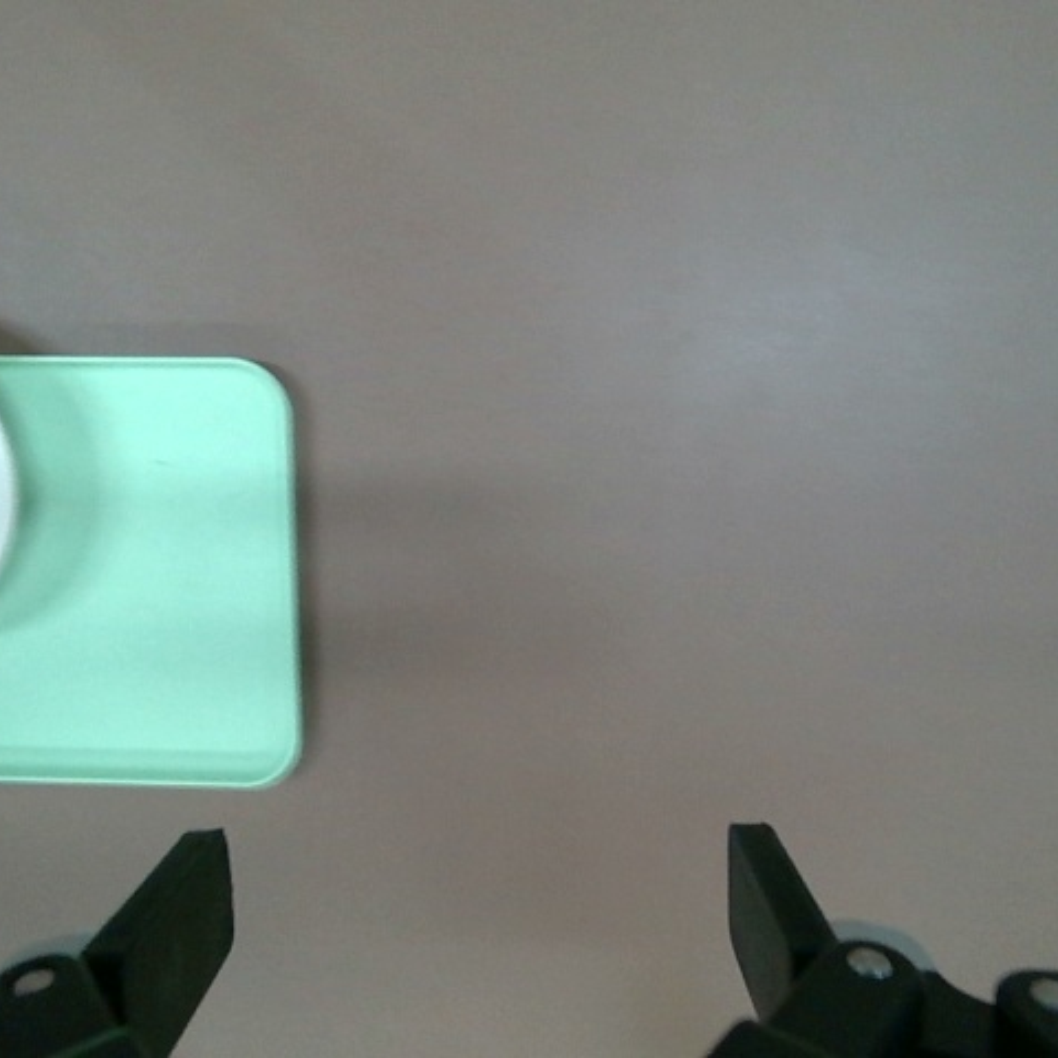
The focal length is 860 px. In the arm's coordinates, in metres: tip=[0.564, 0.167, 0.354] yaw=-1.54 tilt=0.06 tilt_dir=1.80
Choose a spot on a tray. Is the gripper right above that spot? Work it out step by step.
Tray: pixel (126, 655)
Spot straight below the gripper: (548, 556)
Offset right in the picture ≈ -0.264 m
Offset up in the picture ≈ -0.060 m
Picture right, in the arm's axes = (cos(yaw), sin(yaw)) = (cos(-1.54), sin(-1.54)) = (0.031, -1.000)
Picture up, in the arm's axes = (-sin(yaw), cos(yaw)) = (1.000, 0.031)
Move = offset right · picture right + offset up · picture up = -0.264 · (0.031, -1.000) + (-0.060) · (1.000, 0.031) = (-0.068, 0.262) m
Goal = tip + move = (0.564, 0.167) + (-0.068, 0.262) = (0.496, 0.429) m
Distance to move = √((-0.068)² + 0.262²) = 0.271 m
Lined up (within 0.02 m)? 0.271 ≥ 0.02, so no
